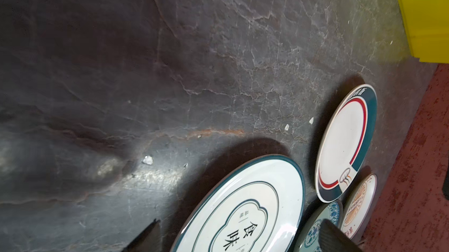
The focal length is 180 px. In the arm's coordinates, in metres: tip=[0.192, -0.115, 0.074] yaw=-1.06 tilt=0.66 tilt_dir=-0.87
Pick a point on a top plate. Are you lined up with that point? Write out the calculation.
Top plate: pixel (349, 131)
Where the gripper would land if lowered vertically: (190, 171)
Gap right in the image ≈ 0.274 m
Gap up in the image ≈ -0.031 m (measured in the arm's xy plane; from this camera angle, the point appears above the landing spot)
Image right, in the arm's axes = (cos(yaw), sin(yaw)) = (cos(-1.06), sin(-1.06)) = (0.489, -0.872)
Image up, in the arm's axes = (-sin(yaw), cos(yaw)) = (0.872, 0.489)
Move = gap right × image right + gap up × image up = 0.274 × (0.489, -0.872) + (-0.031) × (0.872, 0.489) = (0.107, -0.254) m
Goal = tip + move = (0.192, -0.115) + (0.107, -0.254) = (0.299, -0.369) m
Length of the move = √(0.107² + (-0.254)²) = 0.276 m
Lined up (within 0.02 m)? 0.276 ≥ 0.02, so no
